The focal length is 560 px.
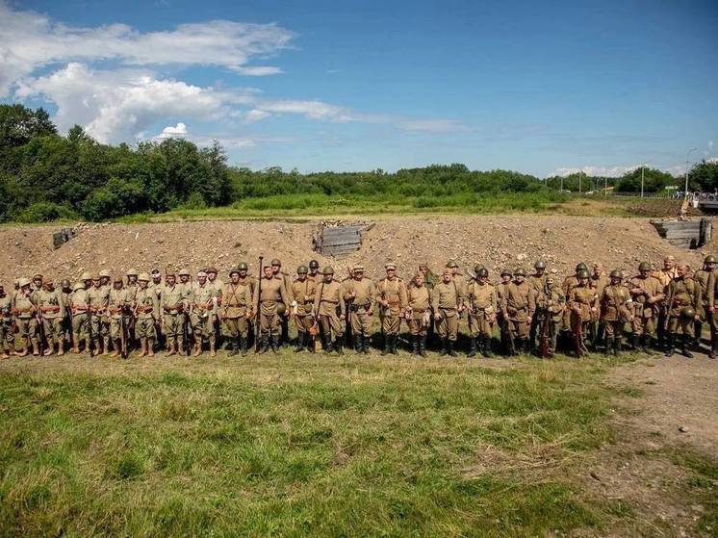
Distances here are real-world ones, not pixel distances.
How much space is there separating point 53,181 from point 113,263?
1530cm

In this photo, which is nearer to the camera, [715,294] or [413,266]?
[715,294]

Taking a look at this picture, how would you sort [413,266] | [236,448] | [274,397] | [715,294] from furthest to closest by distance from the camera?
1. [413,266]
2. [715,294]
3. [274,397]
4. [236,448]

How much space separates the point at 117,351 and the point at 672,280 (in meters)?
11.6

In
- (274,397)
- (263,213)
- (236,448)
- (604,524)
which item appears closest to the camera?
(604,524)

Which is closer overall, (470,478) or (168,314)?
(470,478)

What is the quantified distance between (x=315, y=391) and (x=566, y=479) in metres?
3.93

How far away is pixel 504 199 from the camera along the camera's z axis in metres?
33.2

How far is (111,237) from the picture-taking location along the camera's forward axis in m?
21.3

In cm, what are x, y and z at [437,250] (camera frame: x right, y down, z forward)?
(272, -63, 1947)

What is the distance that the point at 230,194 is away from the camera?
3662 centimetres

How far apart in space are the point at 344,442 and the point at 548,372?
4.25m

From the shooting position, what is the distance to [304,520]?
17.7 feet

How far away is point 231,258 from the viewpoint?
62.7 feet

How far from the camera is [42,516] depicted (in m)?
5.39

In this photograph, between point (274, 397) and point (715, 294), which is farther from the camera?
point (715, 294)

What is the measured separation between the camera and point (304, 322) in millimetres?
11727

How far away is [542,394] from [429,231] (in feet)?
42.0

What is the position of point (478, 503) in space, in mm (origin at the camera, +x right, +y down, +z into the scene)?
(1204, 2360, 5641)

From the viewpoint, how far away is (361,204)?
34156 millimetres

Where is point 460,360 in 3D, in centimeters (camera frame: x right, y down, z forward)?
(198, 179, 1097)

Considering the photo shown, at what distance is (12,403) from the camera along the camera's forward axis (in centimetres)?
822

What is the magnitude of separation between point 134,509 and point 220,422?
80.0 inches
